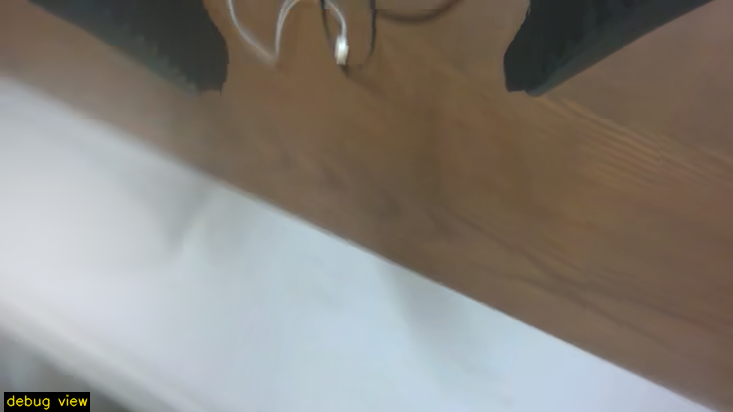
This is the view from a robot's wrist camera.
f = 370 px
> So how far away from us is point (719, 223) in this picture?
466 millimetres.
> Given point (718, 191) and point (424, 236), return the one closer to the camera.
Point (718, 191).
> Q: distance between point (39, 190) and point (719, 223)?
987 millimetres.
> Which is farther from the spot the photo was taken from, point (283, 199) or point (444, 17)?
Point (283, 199).
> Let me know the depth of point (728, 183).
444 millimetres.
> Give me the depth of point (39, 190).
598 millimetres.
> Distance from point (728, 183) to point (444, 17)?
399 millimetres.
